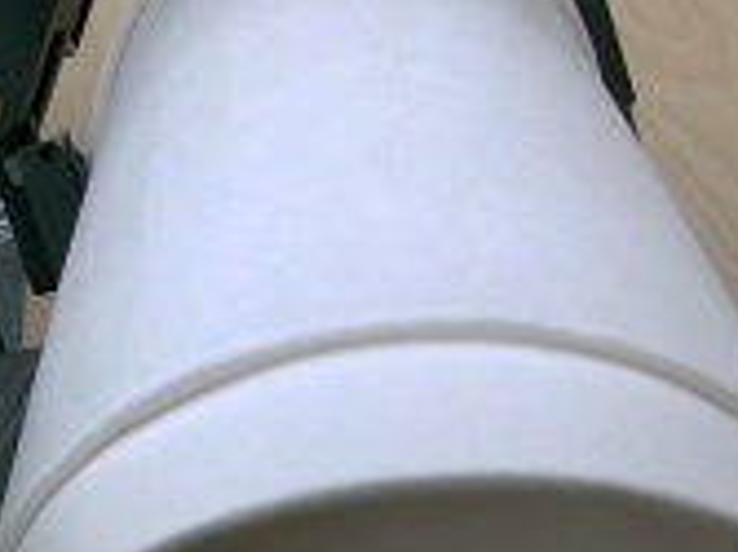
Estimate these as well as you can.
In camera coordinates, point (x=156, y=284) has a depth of 6.7 cm.
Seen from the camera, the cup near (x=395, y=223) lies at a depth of 6.6 cm.
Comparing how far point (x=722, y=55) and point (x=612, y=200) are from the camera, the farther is point (x=722, y=55).
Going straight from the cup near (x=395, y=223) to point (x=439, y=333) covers 1.1 cm.
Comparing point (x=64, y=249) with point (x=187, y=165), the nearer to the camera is point (x=187, y=165).
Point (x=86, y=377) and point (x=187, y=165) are 2.1 cm apart.
